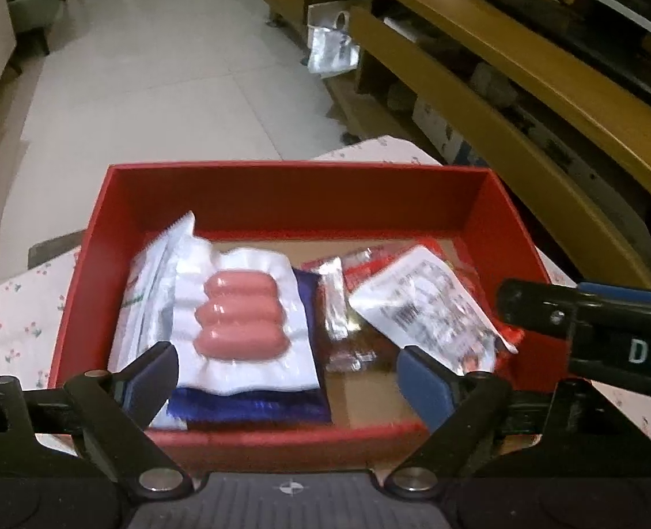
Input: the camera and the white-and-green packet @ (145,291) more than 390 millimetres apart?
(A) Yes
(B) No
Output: (B) No
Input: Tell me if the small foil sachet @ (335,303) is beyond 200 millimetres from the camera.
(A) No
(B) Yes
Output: (B) Yes
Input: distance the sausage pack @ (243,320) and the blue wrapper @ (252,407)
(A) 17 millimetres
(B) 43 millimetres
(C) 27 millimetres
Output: (B) 43 millimetres
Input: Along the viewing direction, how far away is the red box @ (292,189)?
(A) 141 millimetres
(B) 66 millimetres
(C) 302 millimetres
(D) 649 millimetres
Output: (C) 302 millimetres
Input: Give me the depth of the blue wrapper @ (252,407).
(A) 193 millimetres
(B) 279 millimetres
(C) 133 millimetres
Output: (A) 193 millimetres
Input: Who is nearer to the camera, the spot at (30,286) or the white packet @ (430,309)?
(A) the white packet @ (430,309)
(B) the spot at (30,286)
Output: (A) the white packet @ (430,309)
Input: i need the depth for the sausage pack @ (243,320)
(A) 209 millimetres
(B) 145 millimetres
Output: (A) 209 millimetres
